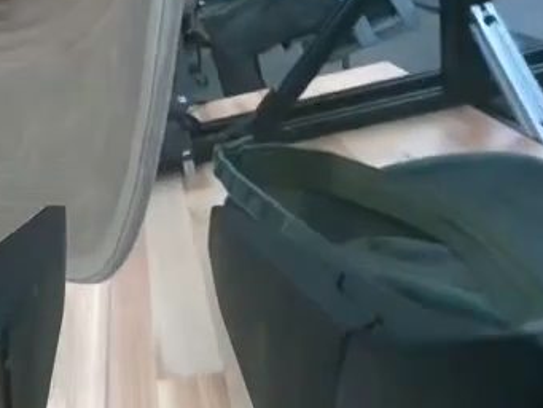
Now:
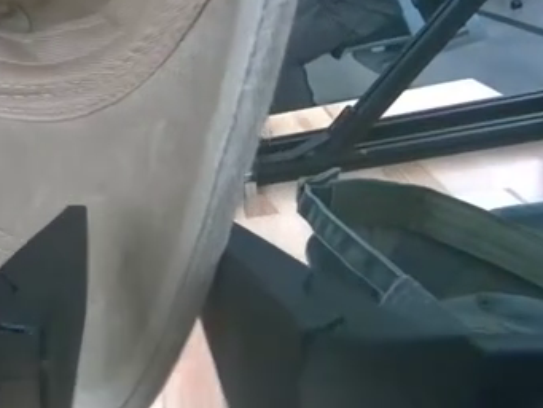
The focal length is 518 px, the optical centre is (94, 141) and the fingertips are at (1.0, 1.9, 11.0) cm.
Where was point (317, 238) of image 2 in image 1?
[230, 196]
